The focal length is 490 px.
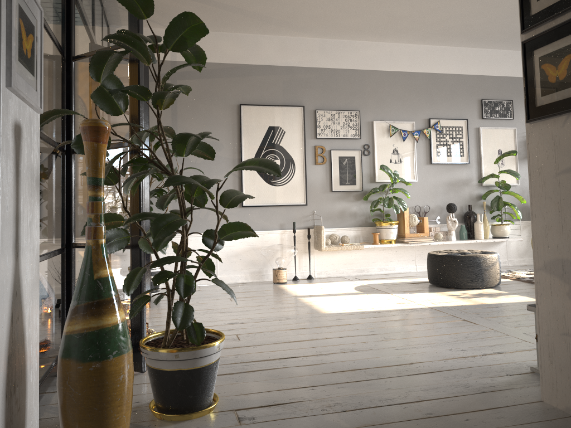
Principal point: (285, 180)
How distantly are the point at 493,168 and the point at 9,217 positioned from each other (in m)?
6.49

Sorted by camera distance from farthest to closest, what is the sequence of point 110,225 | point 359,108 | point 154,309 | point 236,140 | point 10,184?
1. point 359,108
2. point 236,140
3. point 154,309
4. point 110,225
5. point 10,184

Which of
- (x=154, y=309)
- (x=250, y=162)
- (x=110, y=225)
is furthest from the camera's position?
(x=154, y=309)

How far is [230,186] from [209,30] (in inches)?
74.1

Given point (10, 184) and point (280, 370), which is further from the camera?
point (280, 370)

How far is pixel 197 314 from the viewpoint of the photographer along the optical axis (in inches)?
160

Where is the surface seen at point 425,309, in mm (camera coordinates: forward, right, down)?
(3990, 1130, 1046)

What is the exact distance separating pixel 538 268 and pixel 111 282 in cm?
171

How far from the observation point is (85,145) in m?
1.49

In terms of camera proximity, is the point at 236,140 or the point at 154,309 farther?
the point at 236,140

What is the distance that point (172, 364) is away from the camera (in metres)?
1.96

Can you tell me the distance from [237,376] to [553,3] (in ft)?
7.28

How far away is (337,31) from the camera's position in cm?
603

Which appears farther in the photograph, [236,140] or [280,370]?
[236,140]

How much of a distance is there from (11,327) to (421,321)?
9.53ft

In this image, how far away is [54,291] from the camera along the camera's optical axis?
102 inches

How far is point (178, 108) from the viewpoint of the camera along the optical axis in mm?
5767

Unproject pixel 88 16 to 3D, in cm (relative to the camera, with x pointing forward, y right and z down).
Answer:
(289, -116, -96)

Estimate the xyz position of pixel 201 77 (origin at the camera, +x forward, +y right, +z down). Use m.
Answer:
(5.86, -1.00, -1.22)

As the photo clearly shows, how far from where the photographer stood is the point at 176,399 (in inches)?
78.0

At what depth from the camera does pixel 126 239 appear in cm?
216

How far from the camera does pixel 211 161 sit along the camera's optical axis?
19.1 feet

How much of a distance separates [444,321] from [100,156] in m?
2.88
